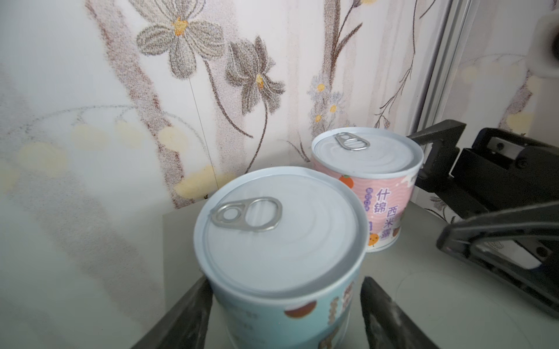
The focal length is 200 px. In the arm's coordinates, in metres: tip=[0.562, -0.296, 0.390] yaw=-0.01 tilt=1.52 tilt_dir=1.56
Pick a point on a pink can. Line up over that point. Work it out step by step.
Pink can: at (373, 159)
Where the gripper would land: (284, 285)
Gap right in the picture ≈ 0.061 m
Gap up in the picture ≈ 0.061 m
Picture right, in the arm's axes = (cos(yaw), sin(yaw)) = (cos(-0.01), sin(-0.01)) = (1.000, -0.010)
Picture up, in the arm's axes = (-sin(yaw), cos(yaw)) = (0.010, 1.000)
Move = gap right · picture right + gap up · picture up = 0.061 · (1.000, -0.010) + 0.061 · (0.010, 1.000) = (0.062, 0.060) m
Target = tip + move = (0.562, -0.296) + (0.062, 0.060) = (0.624, -0.236) m
Distance to move = √(0.062² + 0.060²) = 0.086 m
Already lined up (within 0.02 m)? 0.086 ≥ 0.02, so no
